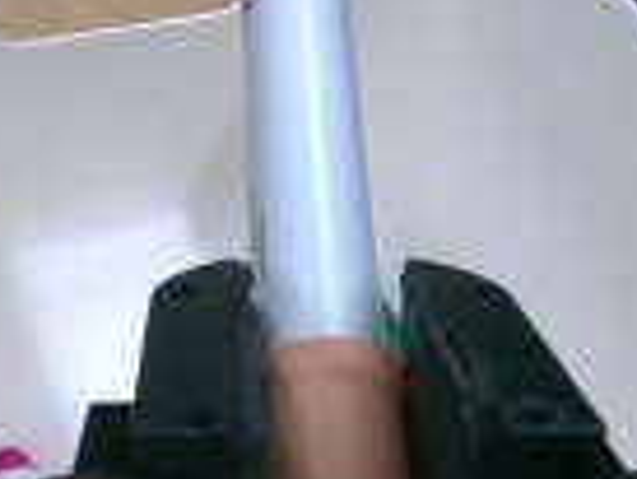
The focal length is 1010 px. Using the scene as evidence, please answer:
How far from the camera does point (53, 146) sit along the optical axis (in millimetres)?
316

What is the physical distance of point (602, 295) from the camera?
273 millimetres

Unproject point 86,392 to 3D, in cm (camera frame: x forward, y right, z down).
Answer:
(31.0, -7.3, 4.8)

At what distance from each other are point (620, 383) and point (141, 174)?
0.17 metres

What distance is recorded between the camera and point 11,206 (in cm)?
32.5

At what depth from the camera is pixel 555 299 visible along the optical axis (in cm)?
28.9

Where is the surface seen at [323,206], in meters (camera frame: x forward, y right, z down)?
(0.106, 0.000, -0.003)

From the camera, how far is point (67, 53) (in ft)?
0.96

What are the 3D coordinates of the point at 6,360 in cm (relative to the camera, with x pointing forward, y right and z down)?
(31.0, -9.8, 3.8)

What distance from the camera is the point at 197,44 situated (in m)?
0.31

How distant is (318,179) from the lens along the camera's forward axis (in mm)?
108

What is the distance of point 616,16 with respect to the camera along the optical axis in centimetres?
25.1

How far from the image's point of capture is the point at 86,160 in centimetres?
32.6
